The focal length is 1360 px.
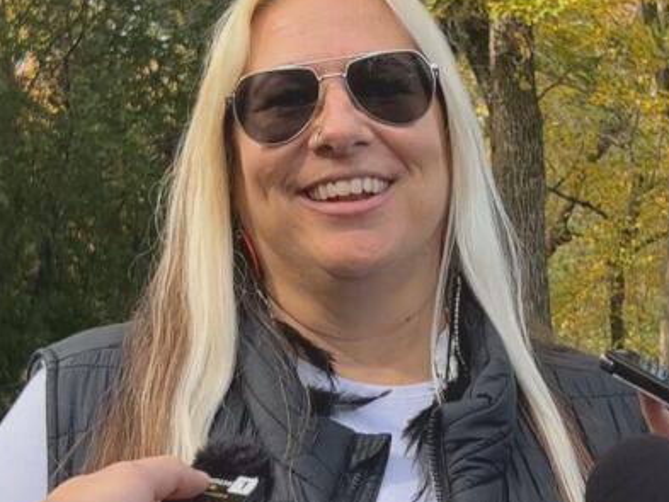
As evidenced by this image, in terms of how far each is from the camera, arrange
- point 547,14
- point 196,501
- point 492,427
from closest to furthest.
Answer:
point 196,501
point 492,427
point 547,14

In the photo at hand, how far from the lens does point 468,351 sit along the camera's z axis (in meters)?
2.47

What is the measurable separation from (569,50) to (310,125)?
1304cm

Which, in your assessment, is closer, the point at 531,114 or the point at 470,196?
the point at 470,196

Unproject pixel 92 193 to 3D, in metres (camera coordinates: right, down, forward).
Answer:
(-2.28, -0.55, 13.08)

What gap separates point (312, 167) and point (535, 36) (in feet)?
38.7

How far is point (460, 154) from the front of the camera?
8.57 feet

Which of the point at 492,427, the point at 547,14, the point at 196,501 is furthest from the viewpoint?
the point at 547,14

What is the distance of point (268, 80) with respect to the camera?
2433 mm

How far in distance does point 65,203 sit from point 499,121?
419 cm

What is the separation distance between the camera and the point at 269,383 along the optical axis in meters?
2.31

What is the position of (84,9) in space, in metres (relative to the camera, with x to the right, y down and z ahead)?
(-2.33, -2.26, 12.92)

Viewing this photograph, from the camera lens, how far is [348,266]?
2.37 m

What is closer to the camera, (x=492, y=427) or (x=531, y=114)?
(x=492, y=427)

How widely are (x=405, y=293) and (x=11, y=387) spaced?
11.2m

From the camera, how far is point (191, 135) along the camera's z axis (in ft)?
8.47

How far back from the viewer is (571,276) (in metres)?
25.7

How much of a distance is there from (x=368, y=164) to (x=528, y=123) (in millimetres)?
10787

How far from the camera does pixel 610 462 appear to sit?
5.48ft

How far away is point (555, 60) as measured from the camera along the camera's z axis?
54.0ft

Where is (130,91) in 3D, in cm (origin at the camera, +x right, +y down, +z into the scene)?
(-192, -151, 1302)

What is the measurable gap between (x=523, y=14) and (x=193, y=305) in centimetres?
915
